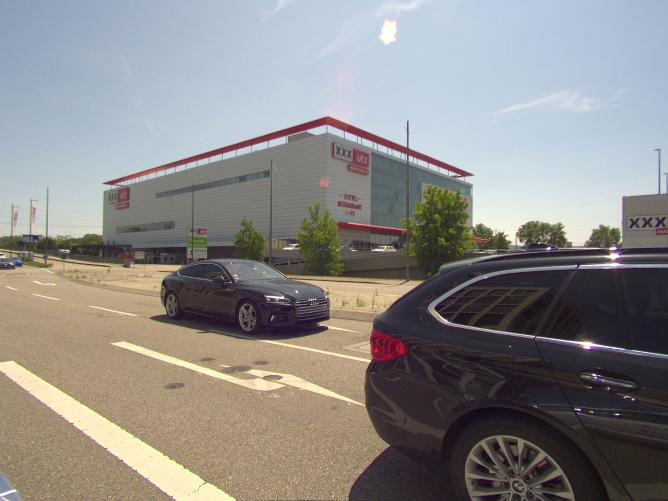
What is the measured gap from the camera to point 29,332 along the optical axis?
302 inches

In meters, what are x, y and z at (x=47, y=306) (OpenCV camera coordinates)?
(-8.64, 1.64, 12.01)

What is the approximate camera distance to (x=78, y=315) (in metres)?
10.2

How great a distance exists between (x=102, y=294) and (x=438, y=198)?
26.6 meters

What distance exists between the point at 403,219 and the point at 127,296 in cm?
2565

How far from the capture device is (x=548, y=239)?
2781 mm

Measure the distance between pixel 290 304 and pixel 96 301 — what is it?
9.63 meters

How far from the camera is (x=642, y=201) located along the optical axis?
31221 millimetres

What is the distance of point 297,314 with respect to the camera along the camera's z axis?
7564mm

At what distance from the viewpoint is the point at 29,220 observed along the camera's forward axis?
70452 mm

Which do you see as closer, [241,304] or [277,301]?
[277,301]

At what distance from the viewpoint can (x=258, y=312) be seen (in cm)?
747

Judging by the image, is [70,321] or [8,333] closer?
[8,333]

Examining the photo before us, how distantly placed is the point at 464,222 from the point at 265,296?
29.0 m

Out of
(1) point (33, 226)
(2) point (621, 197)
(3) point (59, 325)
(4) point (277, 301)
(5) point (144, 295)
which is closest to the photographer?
(4) point (277, 301)

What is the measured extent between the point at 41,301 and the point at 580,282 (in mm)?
15884

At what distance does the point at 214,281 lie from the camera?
814cm

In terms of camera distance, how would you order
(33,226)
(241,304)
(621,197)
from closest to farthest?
(241,304), (621,197), (33,226)

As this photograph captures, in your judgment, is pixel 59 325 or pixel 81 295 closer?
pixel 59 325

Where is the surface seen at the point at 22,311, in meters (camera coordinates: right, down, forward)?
(-8.42, 1.60, 10.71)

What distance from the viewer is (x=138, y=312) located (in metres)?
10.9

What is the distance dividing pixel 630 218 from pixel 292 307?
3291 centimetres

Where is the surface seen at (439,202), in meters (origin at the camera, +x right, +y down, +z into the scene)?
(8.58, -3.86, 34.96)
